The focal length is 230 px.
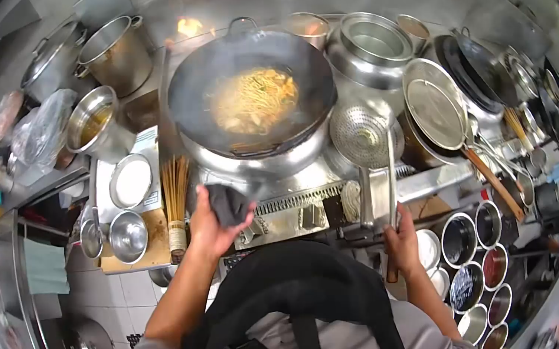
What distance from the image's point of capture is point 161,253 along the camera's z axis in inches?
21.82

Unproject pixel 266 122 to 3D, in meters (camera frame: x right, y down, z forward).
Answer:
(-0.034, -0.138, 0.593)

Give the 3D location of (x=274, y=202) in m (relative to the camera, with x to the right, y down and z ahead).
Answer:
(-0.016, 0.084, 0.671)

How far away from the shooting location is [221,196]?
0.399 meters

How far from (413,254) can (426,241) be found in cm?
20.1

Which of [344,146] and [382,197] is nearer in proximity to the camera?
[382,197]

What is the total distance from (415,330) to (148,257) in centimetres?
66.3

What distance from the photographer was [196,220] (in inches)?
14.90

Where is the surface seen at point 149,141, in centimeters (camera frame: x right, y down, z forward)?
(-43.3, -11.1, 66.3)

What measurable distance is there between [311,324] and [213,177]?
0.575 meters

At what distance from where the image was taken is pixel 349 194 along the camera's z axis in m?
0.553

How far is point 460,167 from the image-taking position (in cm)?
62.7

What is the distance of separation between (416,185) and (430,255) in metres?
0.234

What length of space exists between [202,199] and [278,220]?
261 millimetres

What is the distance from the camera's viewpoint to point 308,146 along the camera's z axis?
65.0cm

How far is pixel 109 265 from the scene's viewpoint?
1.751 feet

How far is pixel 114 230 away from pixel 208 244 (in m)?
0.403

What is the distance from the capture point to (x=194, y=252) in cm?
35.7

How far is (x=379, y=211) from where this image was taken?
563 mm
